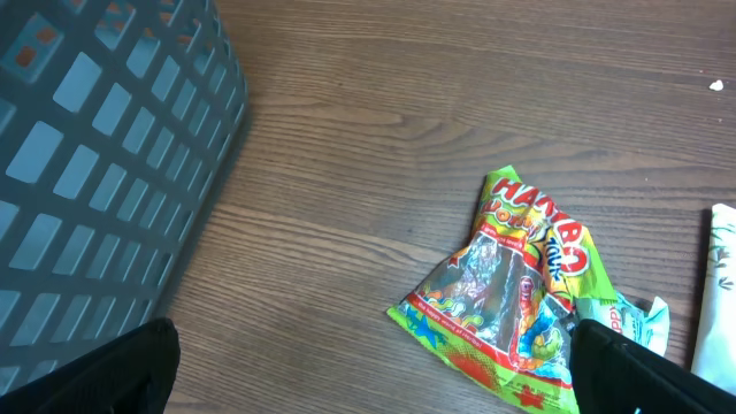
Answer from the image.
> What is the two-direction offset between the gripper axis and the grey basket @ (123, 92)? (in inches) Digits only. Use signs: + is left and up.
(5.2, 1.6)
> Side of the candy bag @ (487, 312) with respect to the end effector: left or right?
right
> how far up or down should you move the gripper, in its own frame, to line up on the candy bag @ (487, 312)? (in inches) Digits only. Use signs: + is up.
-4.4
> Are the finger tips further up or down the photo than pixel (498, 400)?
up
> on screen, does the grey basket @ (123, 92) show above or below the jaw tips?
above
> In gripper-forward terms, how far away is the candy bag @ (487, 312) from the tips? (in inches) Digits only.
5.4
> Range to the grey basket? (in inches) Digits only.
7.8
